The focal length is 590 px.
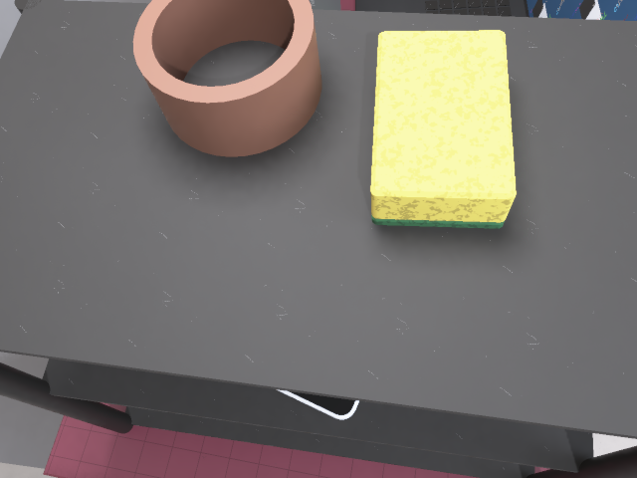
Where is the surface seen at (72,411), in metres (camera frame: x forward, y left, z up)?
(0.492, 0.207, -0.145)

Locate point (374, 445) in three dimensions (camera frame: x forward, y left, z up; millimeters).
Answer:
(571, -55, -201)

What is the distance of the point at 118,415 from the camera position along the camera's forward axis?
0.57m

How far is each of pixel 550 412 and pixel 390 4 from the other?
680 mm

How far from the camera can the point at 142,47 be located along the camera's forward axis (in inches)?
12.05

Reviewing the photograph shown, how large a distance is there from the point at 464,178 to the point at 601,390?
11.1cm

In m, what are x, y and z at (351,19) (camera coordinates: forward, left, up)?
(0.365, -0.021, 0.137)

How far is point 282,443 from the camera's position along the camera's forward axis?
0.58 m

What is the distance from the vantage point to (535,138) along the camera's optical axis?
0.32m

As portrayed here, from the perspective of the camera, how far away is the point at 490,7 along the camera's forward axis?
0.79 m

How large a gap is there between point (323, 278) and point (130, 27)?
21.9 cm

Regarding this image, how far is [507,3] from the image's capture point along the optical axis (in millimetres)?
787

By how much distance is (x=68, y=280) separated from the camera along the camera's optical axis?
306mm

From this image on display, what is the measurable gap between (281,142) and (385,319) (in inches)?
4.61

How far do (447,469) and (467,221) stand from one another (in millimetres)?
351

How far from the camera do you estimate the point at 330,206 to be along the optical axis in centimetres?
31.0

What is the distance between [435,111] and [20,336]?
237mm

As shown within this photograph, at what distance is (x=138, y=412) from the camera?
0.61m
